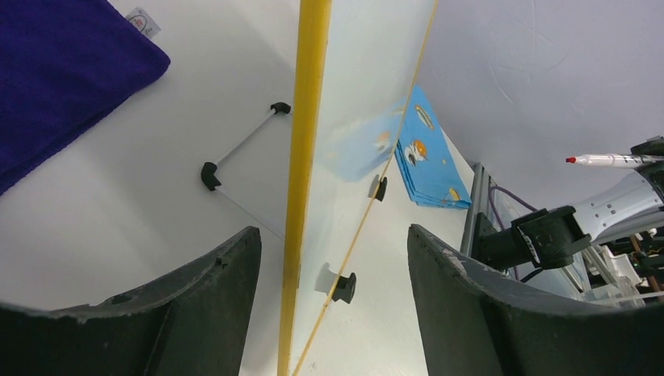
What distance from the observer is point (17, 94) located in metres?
0.208

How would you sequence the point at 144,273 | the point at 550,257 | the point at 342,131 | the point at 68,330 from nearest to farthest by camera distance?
the point at 68,330 → the point at 342,131 → the point at 144,273 → the point at 550,257

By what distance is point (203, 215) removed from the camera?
0.886 feet

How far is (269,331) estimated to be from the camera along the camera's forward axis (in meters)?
0.265

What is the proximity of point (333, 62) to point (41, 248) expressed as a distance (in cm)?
20.6

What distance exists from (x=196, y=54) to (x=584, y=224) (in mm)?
566

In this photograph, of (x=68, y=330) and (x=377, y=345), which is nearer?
(x=68, y=330)

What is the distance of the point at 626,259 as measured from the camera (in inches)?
52.20

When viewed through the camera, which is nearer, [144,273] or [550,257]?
[144,273]

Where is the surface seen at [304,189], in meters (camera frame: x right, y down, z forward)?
(-0.010, 0.000, 0.108)

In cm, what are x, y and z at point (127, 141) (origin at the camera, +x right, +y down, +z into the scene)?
(-15.9, -3.6, 25.3)

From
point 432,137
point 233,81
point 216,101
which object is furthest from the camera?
point 432,137

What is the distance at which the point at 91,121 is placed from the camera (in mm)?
240

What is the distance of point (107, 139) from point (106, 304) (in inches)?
8.61

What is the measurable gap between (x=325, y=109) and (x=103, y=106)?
22.4cm

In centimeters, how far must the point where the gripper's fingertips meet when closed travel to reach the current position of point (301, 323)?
7.2

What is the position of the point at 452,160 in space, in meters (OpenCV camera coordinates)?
(0.226, -0.056, 0.666)

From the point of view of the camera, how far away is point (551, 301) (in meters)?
0.069

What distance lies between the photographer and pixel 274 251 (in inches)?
11.91

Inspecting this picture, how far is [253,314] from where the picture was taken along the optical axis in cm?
26.1

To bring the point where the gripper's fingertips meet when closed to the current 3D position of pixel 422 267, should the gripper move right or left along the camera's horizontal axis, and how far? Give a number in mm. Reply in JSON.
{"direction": "right", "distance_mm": 32}

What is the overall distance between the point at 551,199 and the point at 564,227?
36.9 centimetres

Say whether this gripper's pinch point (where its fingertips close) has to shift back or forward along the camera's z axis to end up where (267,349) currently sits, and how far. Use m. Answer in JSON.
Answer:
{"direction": "forward", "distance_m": 0.108}

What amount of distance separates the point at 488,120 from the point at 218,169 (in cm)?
68.0

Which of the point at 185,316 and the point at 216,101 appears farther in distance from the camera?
the point at 216,101

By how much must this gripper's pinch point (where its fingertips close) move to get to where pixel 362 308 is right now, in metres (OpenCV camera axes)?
(0.027, 0.102, 0.195)

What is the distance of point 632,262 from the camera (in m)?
1.343
